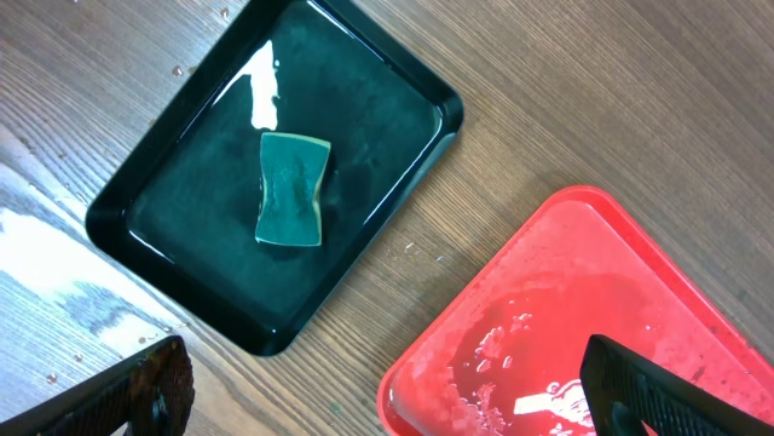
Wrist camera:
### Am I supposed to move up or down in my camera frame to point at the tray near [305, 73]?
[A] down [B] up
[B]

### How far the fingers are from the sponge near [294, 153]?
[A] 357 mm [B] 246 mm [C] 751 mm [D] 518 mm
[B]

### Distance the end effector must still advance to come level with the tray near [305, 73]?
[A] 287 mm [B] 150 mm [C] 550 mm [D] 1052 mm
[A]

